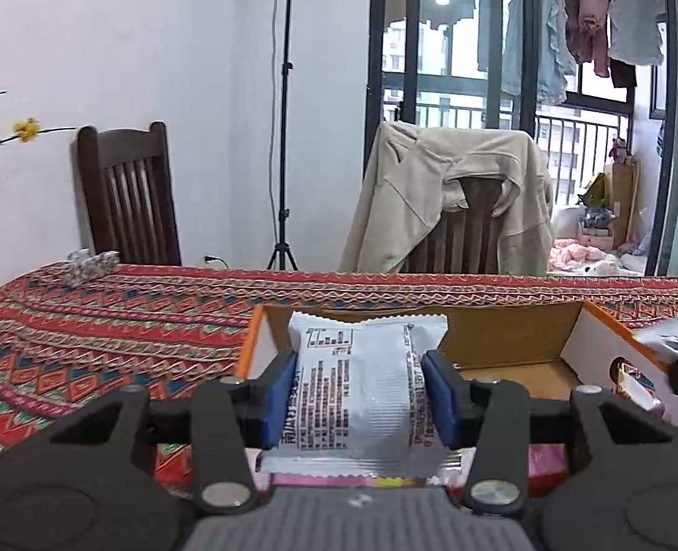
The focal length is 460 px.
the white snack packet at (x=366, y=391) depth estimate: 132mm
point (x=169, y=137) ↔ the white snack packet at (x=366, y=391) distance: 1268mm
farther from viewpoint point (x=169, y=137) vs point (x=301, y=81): point (x=301, y=81)
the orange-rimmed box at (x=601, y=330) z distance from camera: 390mm
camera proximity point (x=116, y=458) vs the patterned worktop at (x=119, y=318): point (x=116, y=458)
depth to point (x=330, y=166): 1860mm
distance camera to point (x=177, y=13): 1133mm
